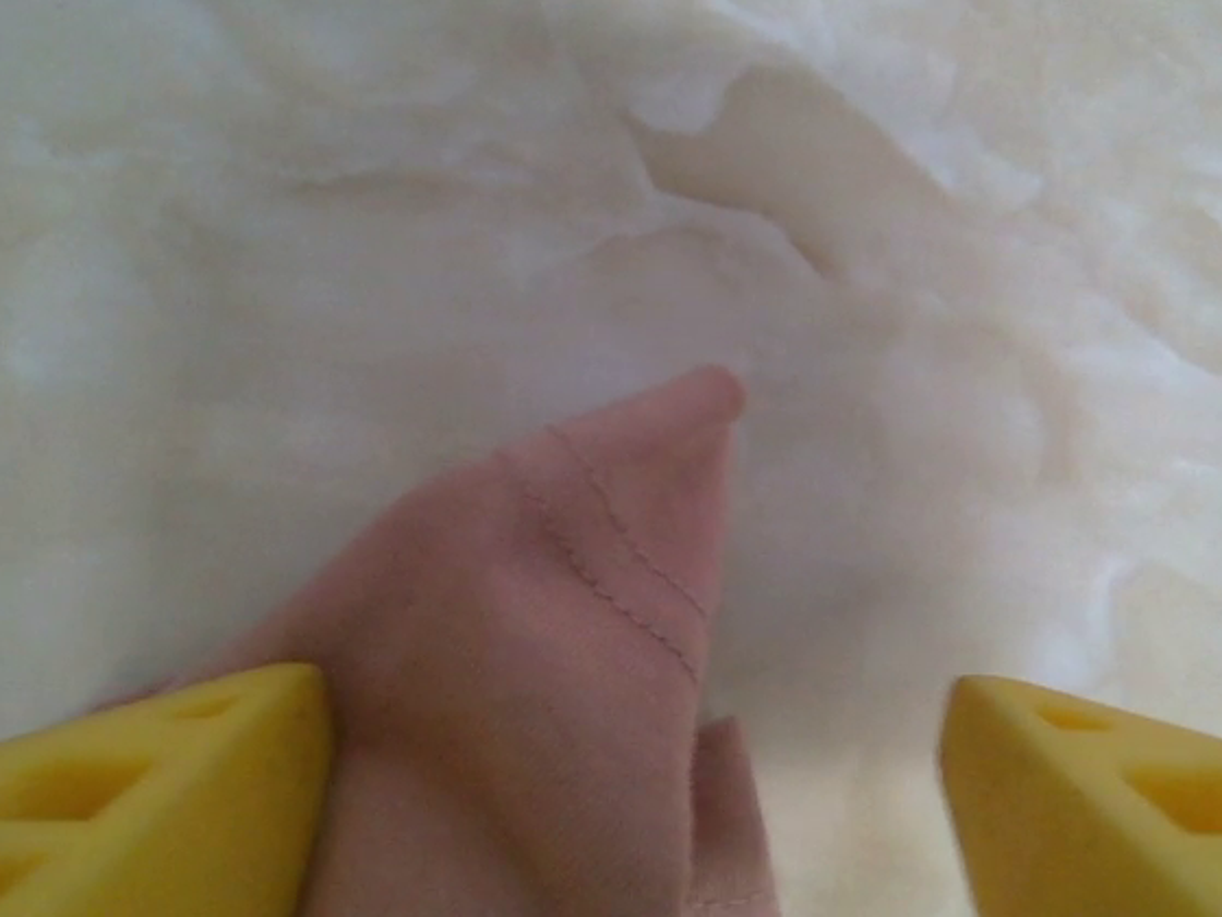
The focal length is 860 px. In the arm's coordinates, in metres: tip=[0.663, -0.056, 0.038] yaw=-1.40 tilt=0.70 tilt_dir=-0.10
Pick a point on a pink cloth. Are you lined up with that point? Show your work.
Pink cloth: pixel (507, 638)
Going straight down, the gripper lands at: (638, 713)
Offset right in the picture ≈ -0.015 m
Offset up in the picture ≈ 0.009 m
Picture right, in the arm's axes = (cos(yaw), sin(yaw)) = (cos(-1.40), sin(-1.40)) = (0.170, -0.985)
Picture up, in the arm's axes = (-sin(yaw), cos(yaw)) = (0.985, 0.170)
Move = offset right * picture right + offset up * picture up = -0.015 * (0.170, -0.985) + 0.009 * (0.985, 0.170) = (0.006, 0.016) m
New position = tip + move = (0.663, -0.056) + (0.006, 0.016) = (0.669, -0.040) m
Length of the move = sqrt(0.006^2 + 0.016^2) = 0.017 m
Lined up (within 0.02 m)? 0.017 < 0.02, so yes
